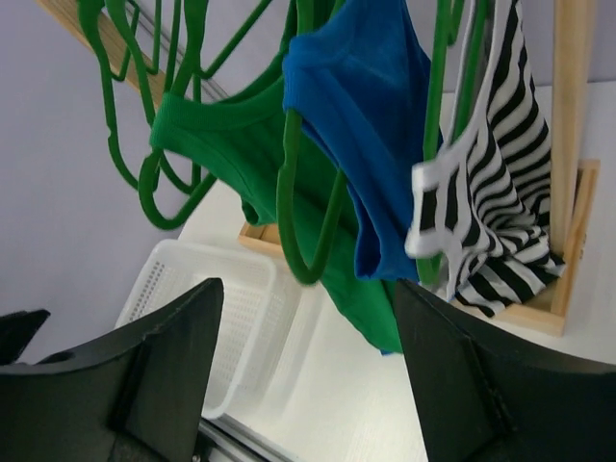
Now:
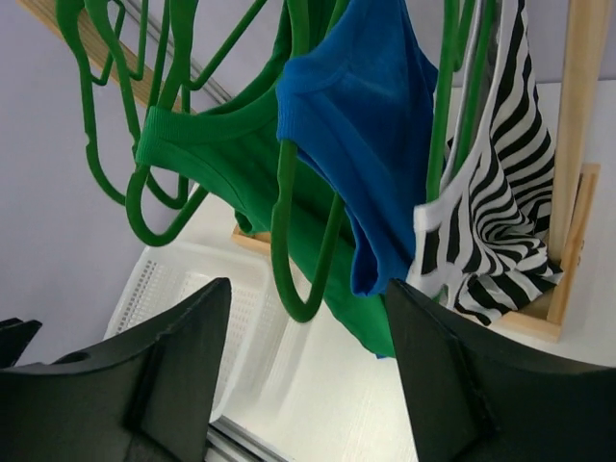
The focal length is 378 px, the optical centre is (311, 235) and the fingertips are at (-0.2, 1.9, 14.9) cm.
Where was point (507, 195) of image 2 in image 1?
[506, 179]
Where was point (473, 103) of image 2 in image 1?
[469, 83]
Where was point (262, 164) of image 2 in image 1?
[269, 153]
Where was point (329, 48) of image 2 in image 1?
[333, 30]
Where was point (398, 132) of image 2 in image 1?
[399, 118]
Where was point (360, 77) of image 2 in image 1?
[362, 61]
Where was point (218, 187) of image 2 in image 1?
[227, 174]
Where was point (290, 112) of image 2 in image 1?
[295, 82]
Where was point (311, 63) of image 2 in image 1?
[316, 40]
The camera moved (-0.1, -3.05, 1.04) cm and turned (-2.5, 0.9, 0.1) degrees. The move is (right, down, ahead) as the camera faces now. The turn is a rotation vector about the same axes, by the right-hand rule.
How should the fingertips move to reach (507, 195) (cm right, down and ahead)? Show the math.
Same point in image 1: (506, 179)
Lens distortion: small
Without the rotation = (506, 179) rotated by (2.5, -0.9, -0.1) degrees = (500, 162)
Parallax in y = 162 − 195 = -33 px
Pixels from centre = 162 − 235 = -73 px
Depth = (focal length × move down − pixels from centre × move ahead) ÷ parallax = (378 × (-3.05) − (-73) × 1.04) ÷ (-33) = (-1152.9 − (-75.92)) ÷ (-33) = -1076.98 ÷ (-33) = 32.6 cm
Right of the camera = (x − centre x) × depth ÷ focal length = (507 − 311) × 32.6 ÷ 378 = 16.9 cm
Down from the camera = (y − centre y) × depth ÷ focal length = (195 − 235) × 32.6 ÷ 378 = -3.4 cm
From the fingertips = (right, down, depth) − fingertips = (16.9, -3.4, 32.6) − (-0.2, 1.9, 14.9) = (17.1, -5.3, 17.7) cm
If I closed now, would that point be between the fingertips? no
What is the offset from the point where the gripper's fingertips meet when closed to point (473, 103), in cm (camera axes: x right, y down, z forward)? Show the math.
Same point in image 1: (469, 83)
Lens distortion: small
Without the rotation = (469, 83) rotated by (2.5, -0.9, -0.1) degrees = (465, 64)
Parallax in y = 64 − 103 = -39 px
Pixels from centre = 64 − 235 = -171 px
Depth = (focal length × move down − pixels from centre × move ahead) ÷ parallax = (378 × (-3.05) − (-171) × 1.04) ÷ (-39) = (-1152.9 − (-177.84)) ÷ (-39) = -975.06 ÷ (-39) = 25.0 cm
Right of the camera = (x − centre x) × depth ÷ focal length = (473 − 311) × 25.0 ÷ 378 = 10.7 cm
Down from the camera = (y − centre y) × depth ÷ focal length = (103 − 235) × 25.0 ÷ 378 = -8.7 cm
From the fingertips = (right, down, depth) − fingertips = (10.7, -8.7, 25.0) − (-0.2, 1.9, 14.9) = (10.9, -10.6, 10.1) cm
If I closed now, would that point be between the fingertips? no
